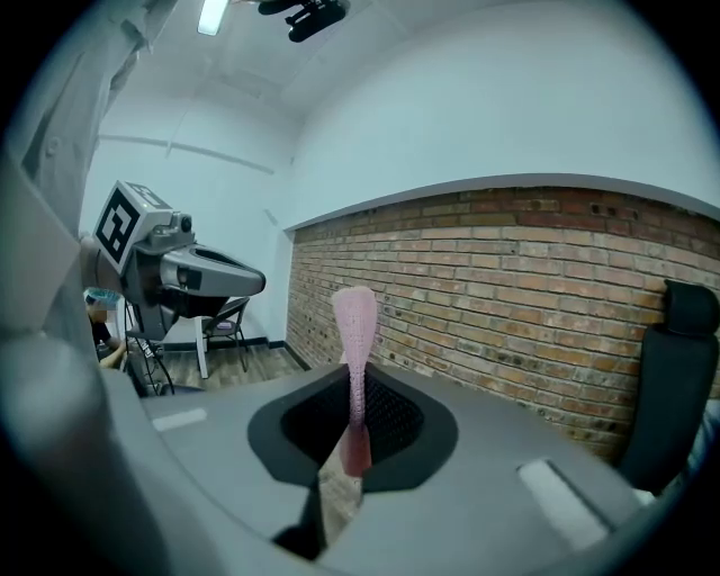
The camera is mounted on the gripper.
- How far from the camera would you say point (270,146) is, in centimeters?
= 164.1
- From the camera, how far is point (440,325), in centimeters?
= 70.8
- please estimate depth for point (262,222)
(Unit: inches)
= 68.6
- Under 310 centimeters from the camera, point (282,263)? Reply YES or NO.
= YES
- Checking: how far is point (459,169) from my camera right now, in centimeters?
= 52.7
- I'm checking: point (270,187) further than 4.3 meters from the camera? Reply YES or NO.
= NO
